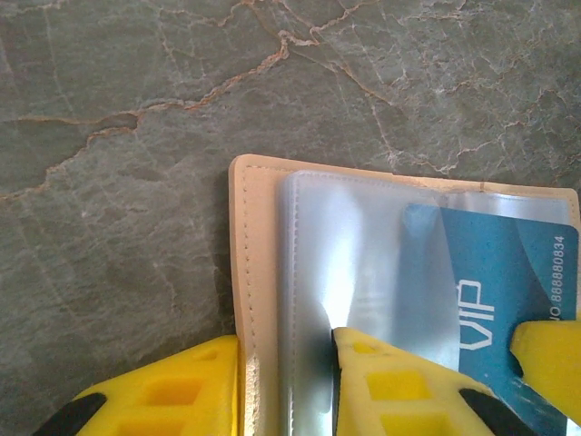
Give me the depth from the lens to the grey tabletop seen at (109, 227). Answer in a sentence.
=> Along the camera's viewing axis, the grey tabletop seen at (109, 227) is 8.6 cm out.
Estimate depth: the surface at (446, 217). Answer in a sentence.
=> The z-distance from the camera to the surface at (446, 217) is 11.9 cm.
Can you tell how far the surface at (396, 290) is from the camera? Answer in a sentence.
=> From where the picture was taken, the surface at (396, 290) is about 11.0 cm away.
